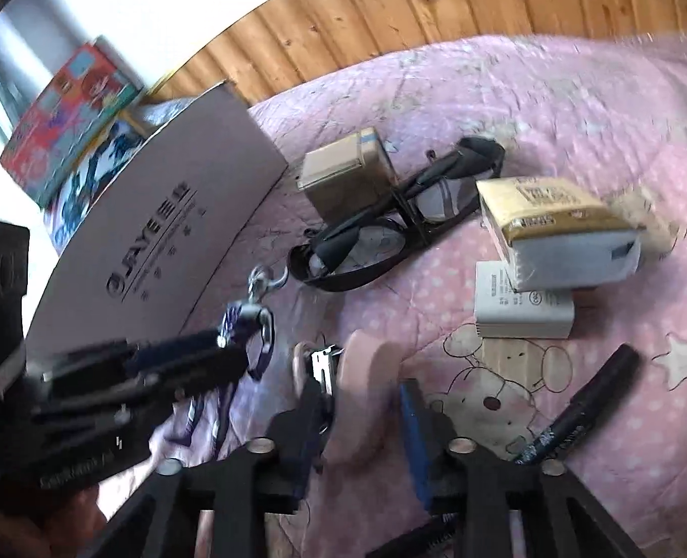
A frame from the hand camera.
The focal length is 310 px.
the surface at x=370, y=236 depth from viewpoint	181 millimetres
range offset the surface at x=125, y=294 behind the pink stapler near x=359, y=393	81 millimetres
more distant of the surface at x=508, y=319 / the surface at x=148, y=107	the surface at x=148, y=107
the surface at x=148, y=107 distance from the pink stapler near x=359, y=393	970 millimetres
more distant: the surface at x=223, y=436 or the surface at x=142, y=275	the surface at x=142, y=275
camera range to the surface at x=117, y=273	187 millimetres
